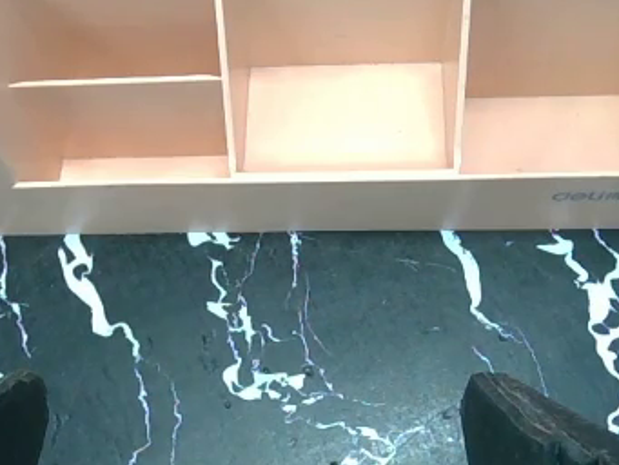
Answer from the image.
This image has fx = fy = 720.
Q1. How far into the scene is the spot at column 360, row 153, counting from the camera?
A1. about 10.8 in

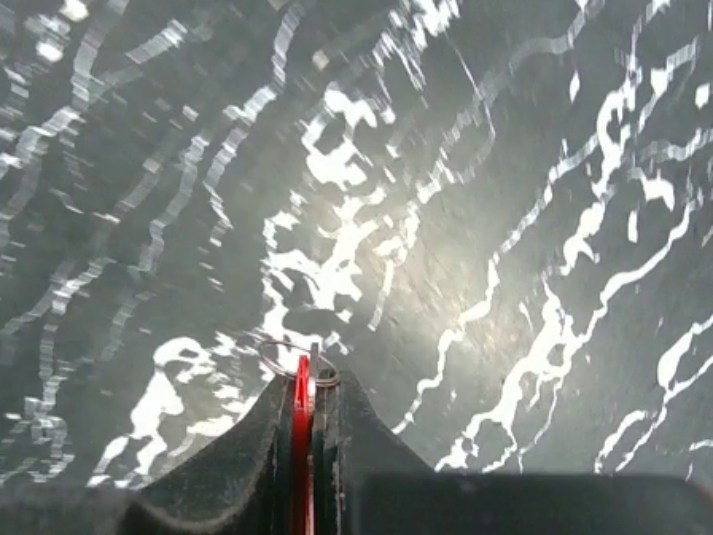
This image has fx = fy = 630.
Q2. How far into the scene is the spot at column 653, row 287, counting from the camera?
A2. about 11.3 in

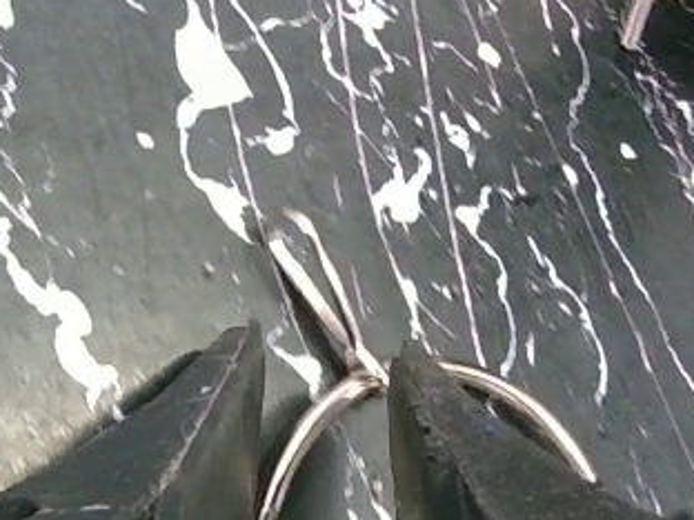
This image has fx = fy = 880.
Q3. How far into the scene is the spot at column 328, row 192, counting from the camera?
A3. about 6.9 in

